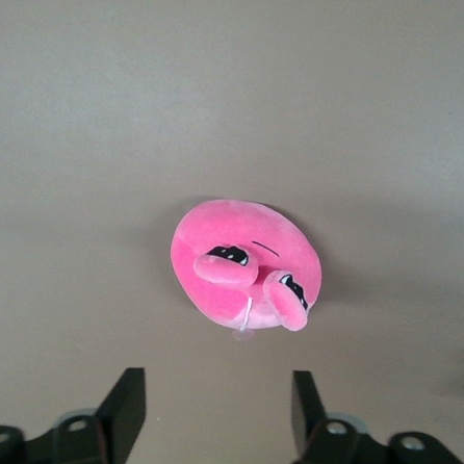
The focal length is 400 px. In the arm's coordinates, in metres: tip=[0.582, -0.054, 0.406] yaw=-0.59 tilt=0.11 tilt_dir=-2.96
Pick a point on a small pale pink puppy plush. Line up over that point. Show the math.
Small pale pink puppy plush: at (246, 265)
Where the gripper would land: (250, 282)
Error right in the image: about -0.004 m
Error up in the image: about 0.015 m
Image right, in the arm's axes = (cos(yaw), sin(yaw)) = (cos(-0.59), sin(-0.59)) = (0.831, -0.556)
Image up, in the arm's axes = (-sin(yaw), cos(yaw)) = (0.556, 0.831)
Move = error right * image right + error up * image up = -0.004 * (0.831, -0.556) + 0.015 * (0.556, 0.831) = (0.005, 0.015) m
Goal = tip + move = (0.582, -0.054) + (0.005, 0.015) = (0.587, -0.039) m
Length of the move = sqrt(0.005^2 + 0.015^2) = 0.016 m
Lined up before the move (within 0.02 m)? 0.016 < 0.02, so yes
